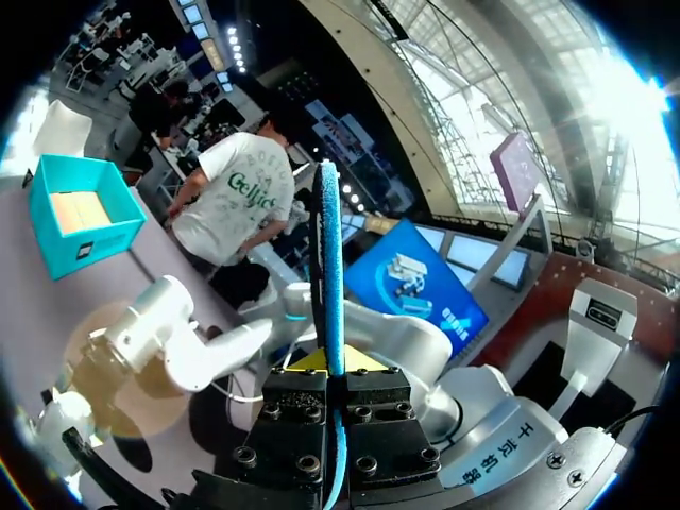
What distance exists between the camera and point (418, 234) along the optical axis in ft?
4.936

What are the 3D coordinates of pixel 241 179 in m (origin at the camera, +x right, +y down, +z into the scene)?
(-0.448, -0.377, 0.930)

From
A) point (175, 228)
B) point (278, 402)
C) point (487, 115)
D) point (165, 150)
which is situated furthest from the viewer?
point (487, 115)

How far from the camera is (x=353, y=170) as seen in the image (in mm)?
4995

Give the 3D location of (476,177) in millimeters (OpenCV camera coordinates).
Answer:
(3012, -1789, 3996)

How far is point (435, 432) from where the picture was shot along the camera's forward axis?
1.090ft

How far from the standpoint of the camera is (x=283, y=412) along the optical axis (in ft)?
0.217

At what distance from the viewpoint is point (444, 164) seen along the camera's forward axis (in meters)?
4.774

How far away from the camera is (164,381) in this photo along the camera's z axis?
35.2cm

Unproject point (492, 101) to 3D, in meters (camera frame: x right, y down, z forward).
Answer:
(2.827, -2.908, 2.595)

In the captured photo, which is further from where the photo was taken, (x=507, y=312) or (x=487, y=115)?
(x=487, y=115)

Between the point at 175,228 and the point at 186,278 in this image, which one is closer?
the point at 186,278

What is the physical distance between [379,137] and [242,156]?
4882 millimetres

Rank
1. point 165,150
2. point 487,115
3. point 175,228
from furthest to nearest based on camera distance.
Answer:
point 487,115 > point 165,150 > point 175,228

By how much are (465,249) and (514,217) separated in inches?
62.14

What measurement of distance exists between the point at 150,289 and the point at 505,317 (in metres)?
2.766

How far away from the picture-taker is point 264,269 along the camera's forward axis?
1.567 metres

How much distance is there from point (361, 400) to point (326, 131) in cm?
549.1

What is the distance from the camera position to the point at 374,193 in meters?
5.207

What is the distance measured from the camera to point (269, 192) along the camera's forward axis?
103.8 centimetres

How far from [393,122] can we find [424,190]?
1809 mm

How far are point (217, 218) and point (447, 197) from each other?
17.946 ft

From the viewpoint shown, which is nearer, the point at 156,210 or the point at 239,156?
the point at 239,156
